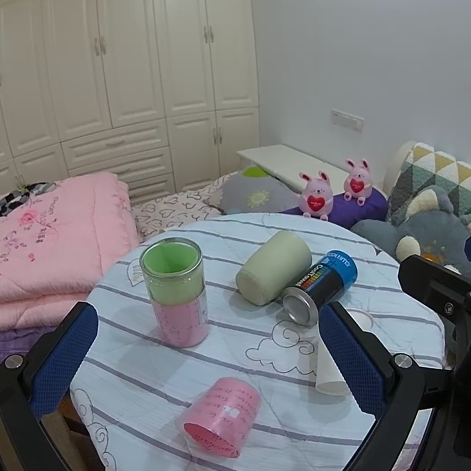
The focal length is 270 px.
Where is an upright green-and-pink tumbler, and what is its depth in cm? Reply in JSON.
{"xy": [176, 291], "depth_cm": 26.6}
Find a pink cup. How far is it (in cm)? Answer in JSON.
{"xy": [220, 416], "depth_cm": 18.7}
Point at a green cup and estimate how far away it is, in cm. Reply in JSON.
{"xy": [274, 273], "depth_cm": 35.3}
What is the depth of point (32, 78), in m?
1.32
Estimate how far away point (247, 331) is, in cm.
33.4
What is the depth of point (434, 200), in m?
0.65
